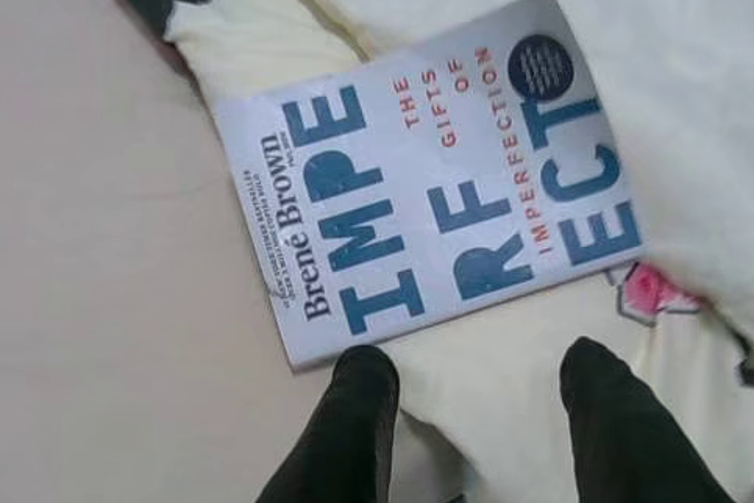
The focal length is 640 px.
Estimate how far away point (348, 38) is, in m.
0.40
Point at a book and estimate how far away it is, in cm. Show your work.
Pixel: (433, 183)
Opposite edges: (251, 237), (606, 119)
Apparent size = sqrt((606 - 251)**2 + (237 - 119)**2) = 374 px
Real size ~ 18.9 cm
Depth = focal length * real size / apparent size = 640 * 18.9 / 374 = 32.3 cm
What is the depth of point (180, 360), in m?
0.33
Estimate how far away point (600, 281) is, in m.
0.33
